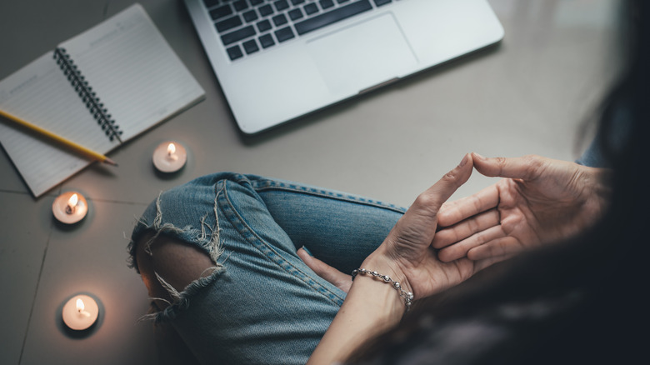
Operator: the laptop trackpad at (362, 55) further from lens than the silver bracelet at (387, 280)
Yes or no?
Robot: Yes.
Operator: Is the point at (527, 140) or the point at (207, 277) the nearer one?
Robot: The point at (207, 277).
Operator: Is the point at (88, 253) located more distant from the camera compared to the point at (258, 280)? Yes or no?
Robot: Yes.
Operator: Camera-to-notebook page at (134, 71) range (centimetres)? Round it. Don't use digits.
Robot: Sixty-six centimetres.
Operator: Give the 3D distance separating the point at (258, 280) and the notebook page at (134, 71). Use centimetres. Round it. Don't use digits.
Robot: Thirty-one centimetres.
